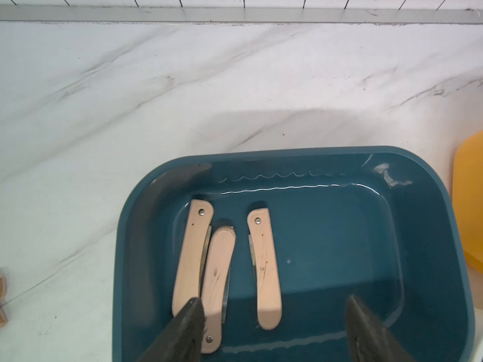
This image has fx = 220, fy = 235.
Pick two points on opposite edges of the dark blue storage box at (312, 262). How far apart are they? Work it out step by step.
Actual size: about 24.2 cm
Opposite edges: (115, 262), (464, 262)
Apparent size = 464 - 115 = 349 px
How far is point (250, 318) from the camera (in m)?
0.199
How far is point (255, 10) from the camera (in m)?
0.269
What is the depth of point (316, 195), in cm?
22.4
